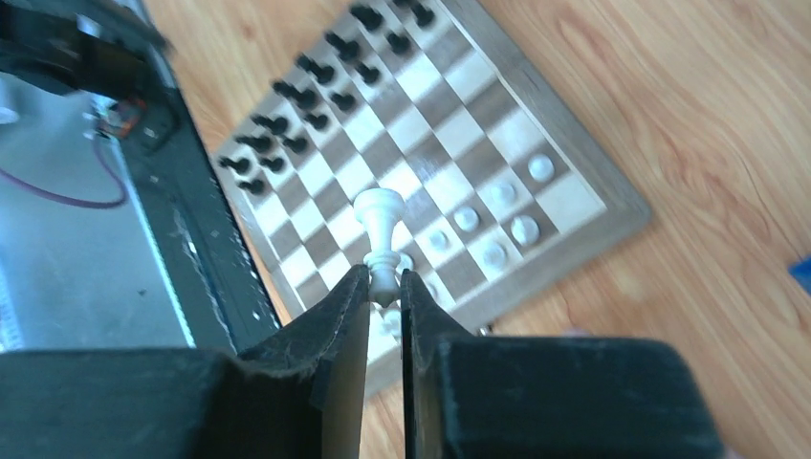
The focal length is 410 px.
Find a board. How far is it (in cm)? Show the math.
Pixel: (446, 128)
Edges: (280, 296), (543, 79)
Size in pixels = √((543 − 280)² + (296 − 79)²) = 341 px
True size ≈ 28.7 cm
Distance = focal length × true size / size in pixels = 410 × 28.7 / 341 = 34.5 cm
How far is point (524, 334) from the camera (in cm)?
32.0
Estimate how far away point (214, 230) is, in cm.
45.6
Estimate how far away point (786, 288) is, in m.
0.251
